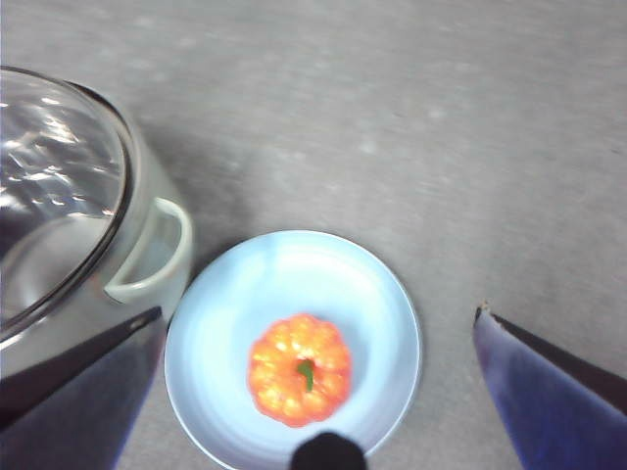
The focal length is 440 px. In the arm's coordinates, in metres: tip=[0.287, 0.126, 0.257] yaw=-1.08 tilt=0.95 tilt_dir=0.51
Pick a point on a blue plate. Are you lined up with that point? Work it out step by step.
Blue plate: at (279, 274)
Going straight down, the gripper lands at: (324, 441)
Gap right in the image ≈ -0.041 m
Gap up in the image ≈ 0.137 m
Image right, in the arm's axes = (cos(yaw), sin(yaw)) = (cos(-1.08), sin(-1.08)) = (0.471, -0.882)
Image up, in the arm's axes = (-sin(yaw), cos(yaw)) = (0.882, 0.471)
Move = gap right · image right + gap up · image up = -0.041 · (0.471, -0.882) + 0.137 · (0.882, 0.471) = (0.102, 0.101) m
Goal = tip + move = (0.287, 0.126) + (0.102, 0.101) = (0.389, 0.227) m
Length of the move = √(0.102² + 0.101²) = 0.144 m
Lined up (within 0.02 m)? 0.144 ≥ 0.02, so no
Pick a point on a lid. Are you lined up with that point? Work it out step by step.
Lid: at (62, 188)
Going straight down, the gripper lands at: (324, 441)
Gap right in the image ≈ -0.238 m
Gap up in the image ≈ 0.202 m
Image right, in the arm's axes = (cos(yaw), sin(yaw)) = (cos(-1.08), sin(-1.08)) = (0.471, -0.882)
Image up, in the arm's axes = (-sin(yaw), cos(yaw)) = (0.882, 0.471)
Move = gap right · image right + gap up · image up = -0.238 · (0.471, -0.882) + 0.202 · (0.882, 0.471) = (0.066, 0.305) m
Goal = tip + move = (0.287, 0.126) + (0.066, 0.305) = (0.353, 0.431) m
Length of the move = √(0.066² + 0.305²) = 0.312 m
Lined up (within 0.02 m)? 0.312 ≥ 0.02, so no
